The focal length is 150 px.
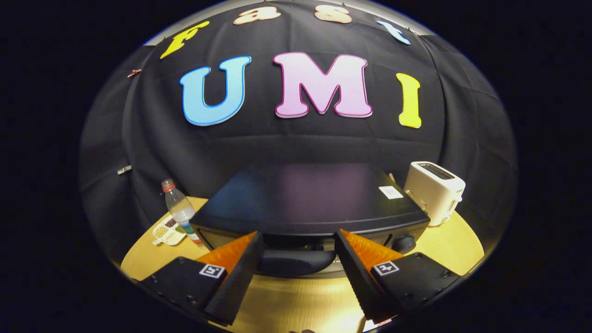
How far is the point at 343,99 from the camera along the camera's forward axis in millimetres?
459

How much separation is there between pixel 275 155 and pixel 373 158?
0.388 metres

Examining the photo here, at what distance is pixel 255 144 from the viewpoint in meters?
0.510

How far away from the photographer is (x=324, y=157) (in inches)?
21.39

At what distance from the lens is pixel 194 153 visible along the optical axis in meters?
0.505

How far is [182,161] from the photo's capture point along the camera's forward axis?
0.514m

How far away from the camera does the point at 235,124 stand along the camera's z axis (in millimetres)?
476

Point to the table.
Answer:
(444,245)

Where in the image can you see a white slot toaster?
(437, 192)

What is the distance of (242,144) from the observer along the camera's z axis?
508mm

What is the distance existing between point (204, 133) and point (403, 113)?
81.7 centimetres

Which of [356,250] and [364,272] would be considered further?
[356,250]

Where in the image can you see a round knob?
(403, 242)

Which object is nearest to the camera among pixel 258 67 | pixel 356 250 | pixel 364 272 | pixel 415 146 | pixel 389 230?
pixel 364 272

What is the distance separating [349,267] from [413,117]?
71.0 cm

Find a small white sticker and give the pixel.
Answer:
(391, 192)

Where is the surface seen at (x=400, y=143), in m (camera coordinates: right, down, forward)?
(0.435, -0.129, 0.529)

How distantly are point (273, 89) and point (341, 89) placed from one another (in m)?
0.239

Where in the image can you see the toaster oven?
(310, 203)

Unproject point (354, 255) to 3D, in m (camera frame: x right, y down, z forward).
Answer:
(0.041, 0.074, 0.087)

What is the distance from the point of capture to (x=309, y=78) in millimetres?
423

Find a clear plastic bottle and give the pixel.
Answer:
[181, 210]

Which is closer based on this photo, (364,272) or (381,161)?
(364,272)
